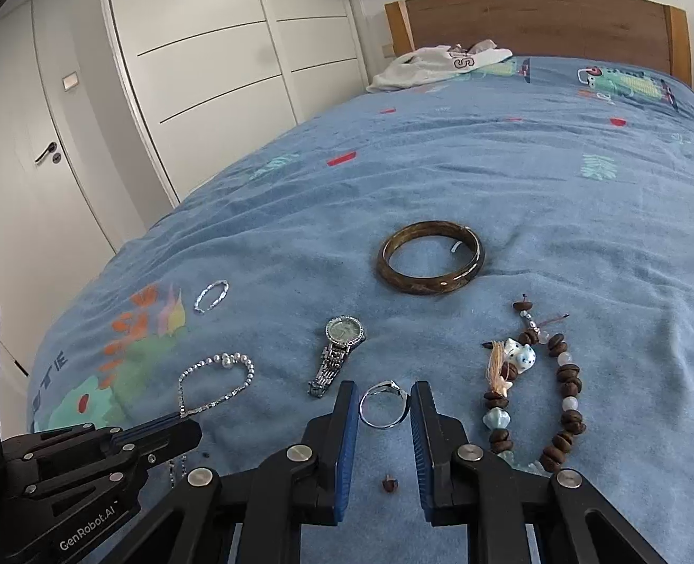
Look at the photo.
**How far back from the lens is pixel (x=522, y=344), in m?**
Looks like 0.147 metres.

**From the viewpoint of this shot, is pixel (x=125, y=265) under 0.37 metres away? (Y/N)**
N

